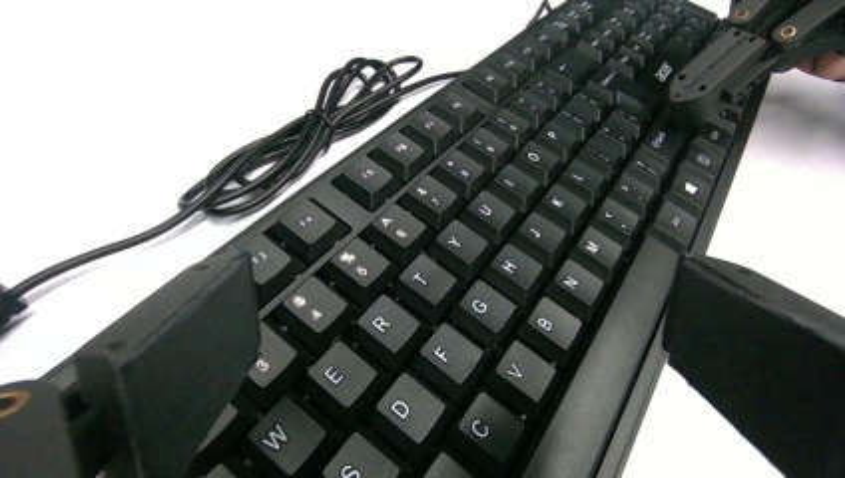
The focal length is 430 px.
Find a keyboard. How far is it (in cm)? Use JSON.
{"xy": [465, 263], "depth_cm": 13.9}
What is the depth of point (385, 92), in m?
0.20
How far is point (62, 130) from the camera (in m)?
0.17
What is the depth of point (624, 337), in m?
0.14
